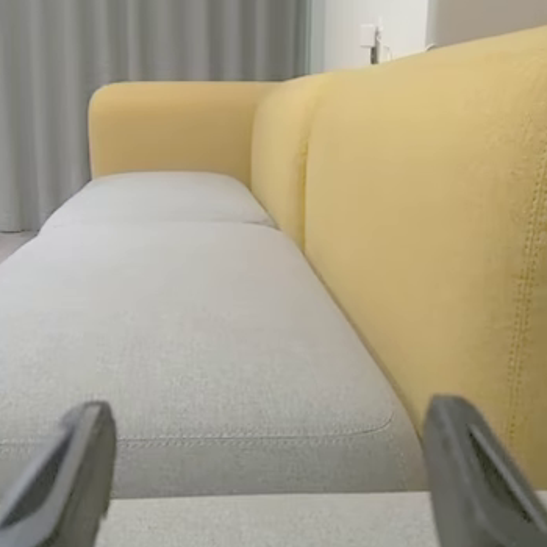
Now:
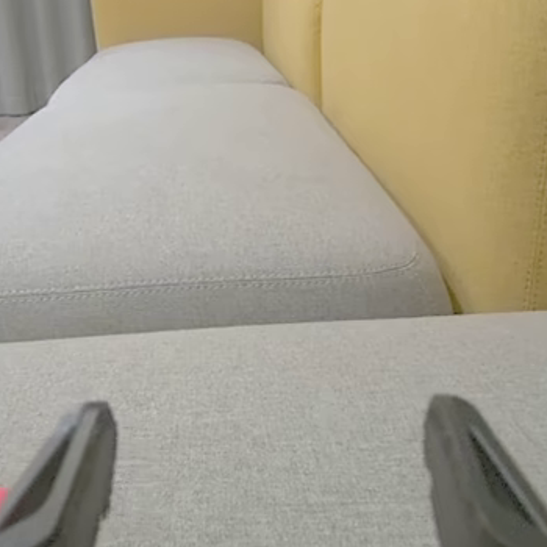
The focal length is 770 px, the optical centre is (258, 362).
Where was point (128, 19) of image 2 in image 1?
[123, 152]
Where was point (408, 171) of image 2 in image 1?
[386, 327]
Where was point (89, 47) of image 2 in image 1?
[84, 174]
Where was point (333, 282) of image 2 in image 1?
[310, 443]
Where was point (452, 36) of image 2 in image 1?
[428, 210]
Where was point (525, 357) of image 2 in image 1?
out of view
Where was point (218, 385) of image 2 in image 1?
out of view
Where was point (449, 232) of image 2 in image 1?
[424, 394]
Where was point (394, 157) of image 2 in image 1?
[372, 311]
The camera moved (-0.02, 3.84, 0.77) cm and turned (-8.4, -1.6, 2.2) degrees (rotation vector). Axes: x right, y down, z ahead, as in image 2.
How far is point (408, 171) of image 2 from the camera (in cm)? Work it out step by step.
In image 1: (386, 327)
Lens distortion: small
With the camera's turn undone = (386, 327) rotated by (8.4, 1.6, -2.2) degrees = (407, 206)
Shift in y = 206 - 171 = 35 px
Pixels from centre = 206 - 362 = -156 px
Depth = (focal length × move down - pixels from centre × move ahead) / shift = (770 × 3.84 - (-156) × 0.77) / 35 = (2956.8 - (-120.12)) / 35 = 3076.92 / 35 = 87.9 cm
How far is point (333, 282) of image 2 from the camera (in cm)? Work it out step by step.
In image 1: (310, 443)
Lens distortion: small
With the camera's turn undone = (310, 443) rotated by (8.4, 1.6, -2.2) degrees = (332, 327)
Shift in y = 327 - 282 = 45 px
Pixels from centre = 327 - 362 = -35 px
Depth = (focal length × move down - pixels from centre × move ahead) / shift = (770 × 3.84 - (-35) × 0.77) / 45 = (2956.8 - (-26.95)) / 45 = 2983.75 / 45 = 66.3 cm
